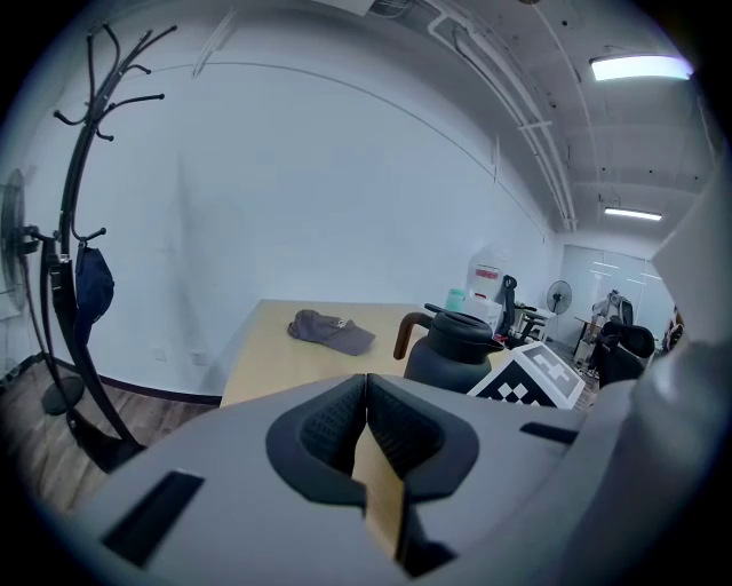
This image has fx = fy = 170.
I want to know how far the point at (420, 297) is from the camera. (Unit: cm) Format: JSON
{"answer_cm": 135.9}
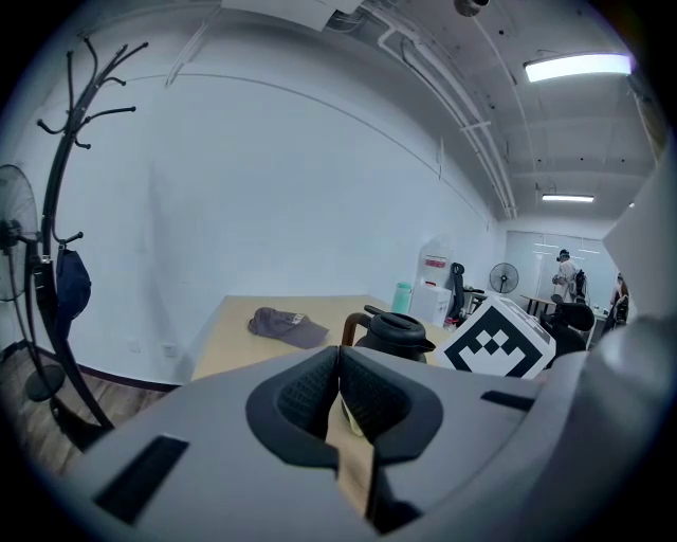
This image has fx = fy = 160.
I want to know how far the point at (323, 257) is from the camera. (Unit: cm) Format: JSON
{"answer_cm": 110.8}
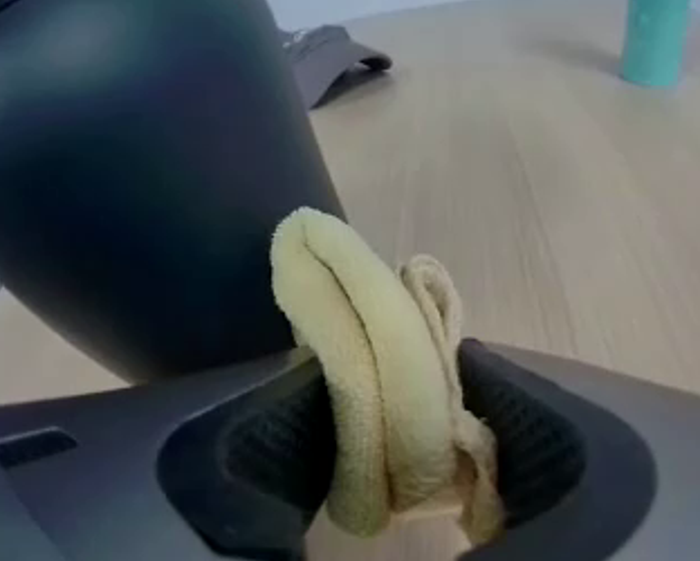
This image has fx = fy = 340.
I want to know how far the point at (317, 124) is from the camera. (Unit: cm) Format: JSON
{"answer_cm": 34.6}
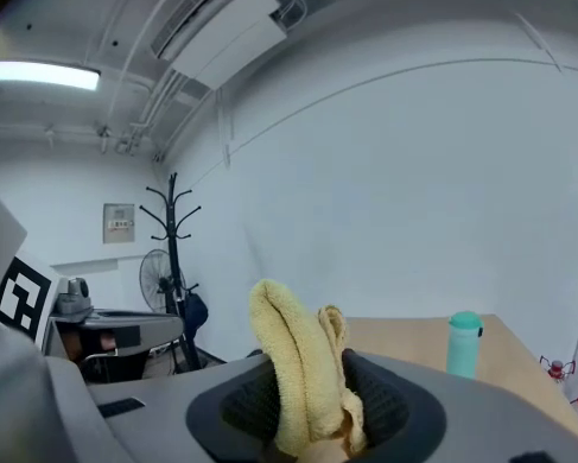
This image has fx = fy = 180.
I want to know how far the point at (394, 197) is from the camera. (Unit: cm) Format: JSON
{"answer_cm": 84.8}
